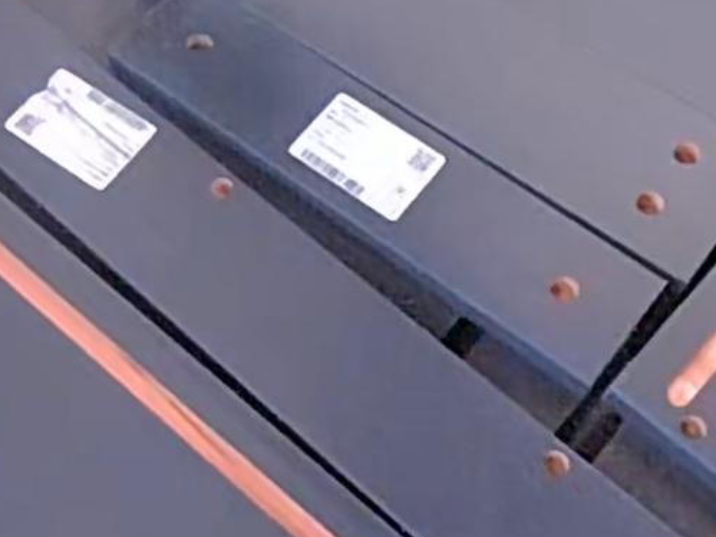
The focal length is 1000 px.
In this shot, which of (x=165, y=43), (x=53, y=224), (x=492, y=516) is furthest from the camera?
(x=165, y=43)

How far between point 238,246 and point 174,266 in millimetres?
30

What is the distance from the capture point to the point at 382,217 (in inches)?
17.44

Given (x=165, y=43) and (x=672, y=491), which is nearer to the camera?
(x=672, y=491)

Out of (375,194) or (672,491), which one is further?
(375,194)

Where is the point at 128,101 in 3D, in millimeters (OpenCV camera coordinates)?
(-108, -79, 471)

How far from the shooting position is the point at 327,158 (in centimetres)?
45.5

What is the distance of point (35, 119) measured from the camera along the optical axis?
0.47 metres

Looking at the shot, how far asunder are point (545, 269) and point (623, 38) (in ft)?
0.43

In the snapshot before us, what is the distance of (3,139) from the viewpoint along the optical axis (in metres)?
0.47

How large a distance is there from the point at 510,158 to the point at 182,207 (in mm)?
149

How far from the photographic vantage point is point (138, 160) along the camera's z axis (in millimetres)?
454

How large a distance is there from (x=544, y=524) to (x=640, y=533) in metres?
0.04

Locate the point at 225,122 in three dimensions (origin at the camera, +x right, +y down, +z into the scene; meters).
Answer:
(-0.061, -0.068, 0.466)

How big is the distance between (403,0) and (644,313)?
194mm

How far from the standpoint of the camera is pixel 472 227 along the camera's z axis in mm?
441

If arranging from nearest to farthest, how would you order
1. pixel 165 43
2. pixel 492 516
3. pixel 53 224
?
1. pixel 492 516
2. pixel 53 224
3. pixel 165 43

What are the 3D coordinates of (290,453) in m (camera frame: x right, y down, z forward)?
(-0.027, 0.074, 0.396)

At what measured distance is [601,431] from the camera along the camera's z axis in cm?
40.4

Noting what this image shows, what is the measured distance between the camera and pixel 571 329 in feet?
1.39

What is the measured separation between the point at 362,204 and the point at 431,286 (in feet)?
0.16

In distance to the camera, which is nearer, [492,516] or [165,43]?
[492,516]

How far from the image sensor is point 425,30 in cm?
48.8
